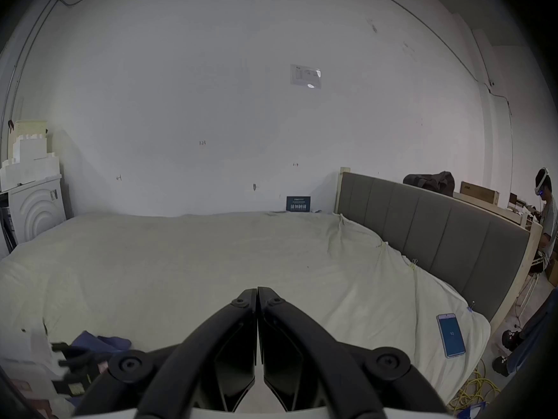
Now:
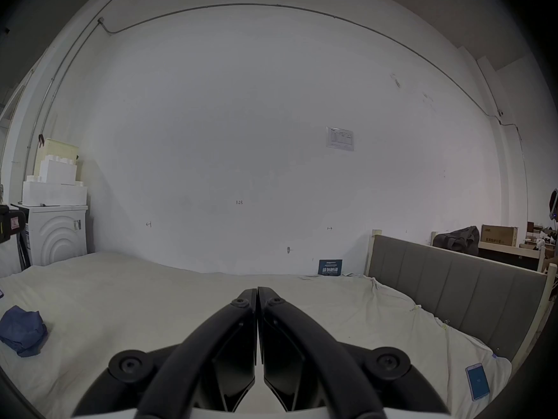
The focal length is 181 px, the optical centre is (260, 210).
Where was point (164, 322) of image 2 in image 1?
[131, 261]
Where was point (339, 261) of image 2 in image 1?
[307, 198]
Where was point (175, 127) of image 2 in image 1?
[137, 79]
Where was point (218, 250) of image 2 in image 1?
[186, 192]
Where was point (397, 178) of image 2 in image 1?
[369, 119]
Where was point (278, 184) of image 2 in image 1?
[240, 122]
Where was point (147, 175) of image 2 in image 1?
[113, 130]
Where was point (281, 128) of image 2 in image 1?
[243, 67]
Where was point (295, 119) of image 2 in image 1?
[257, 58]
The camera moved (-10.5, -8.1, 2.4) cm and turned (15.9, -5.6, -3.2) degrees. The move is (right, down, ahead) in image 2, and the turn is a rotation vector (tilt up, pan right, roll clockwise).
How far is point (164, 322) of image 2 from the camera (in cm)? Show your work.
Match in image 1: (131, 261)
Lens distortion: too large to triangulate
Depth ≈ 50.2 cm
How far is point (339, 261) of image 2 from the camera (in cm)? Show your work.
Match in image 1: (307, 198)
Lens distortion: too large to triangulate
Depth ≈ 117.0 cm
